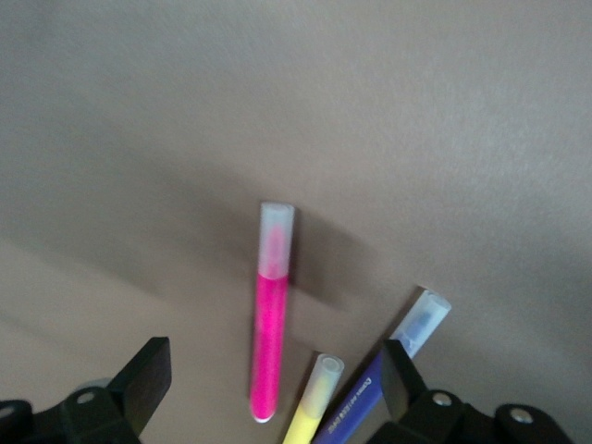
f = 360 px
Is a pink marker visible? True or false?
True.

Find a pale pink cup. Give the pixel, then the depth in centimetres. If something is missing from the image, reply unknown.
unknown

